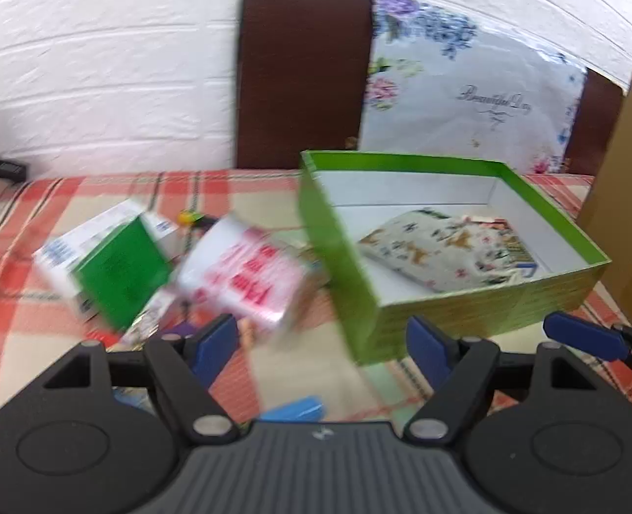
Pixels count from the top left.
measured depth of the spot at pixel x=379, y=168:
0.390m
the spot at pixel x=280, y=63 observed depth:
0.402m
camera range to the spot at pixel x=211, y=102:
0.426m
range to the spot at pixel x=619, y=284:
0.330m
